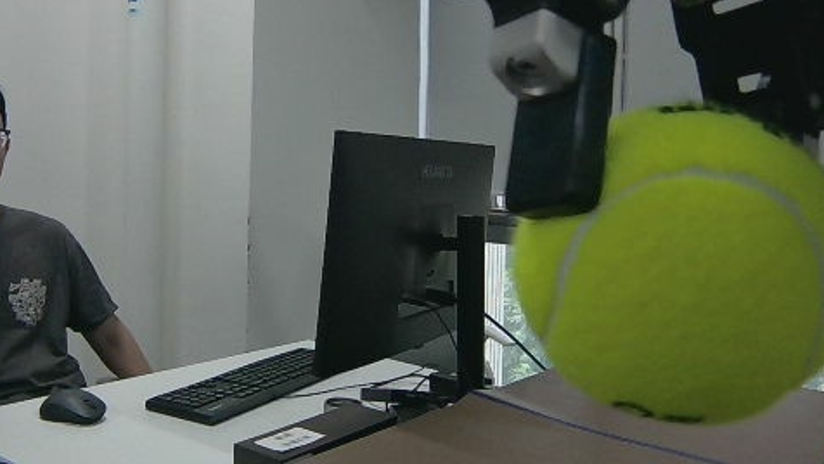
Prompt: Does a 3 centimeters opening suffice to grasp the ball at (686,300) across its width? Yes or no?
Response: no

